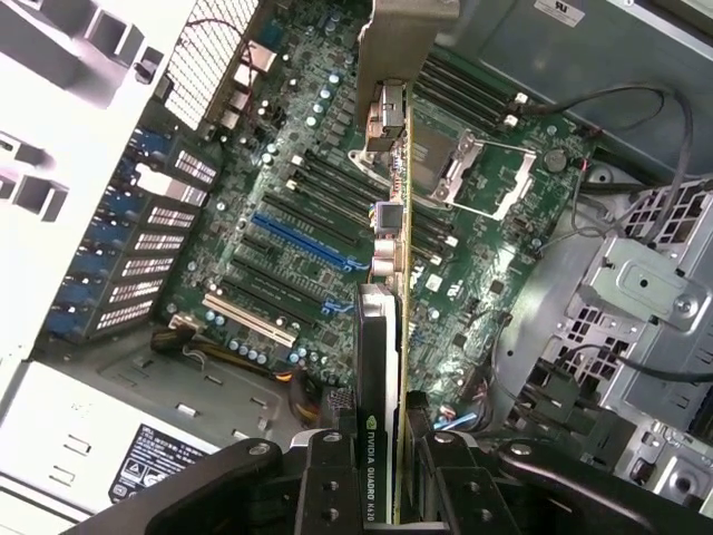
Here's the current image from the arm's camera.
In this image, the depth of the surface at [624, 414] is roughly 32.6 cm.
Between the surface at [684, 379] and the surface at [591, 214], the one closer to the camera is the surface at [684, 379].
The camera sees the surface at [69, 397] at a depth of 24.5 cm.
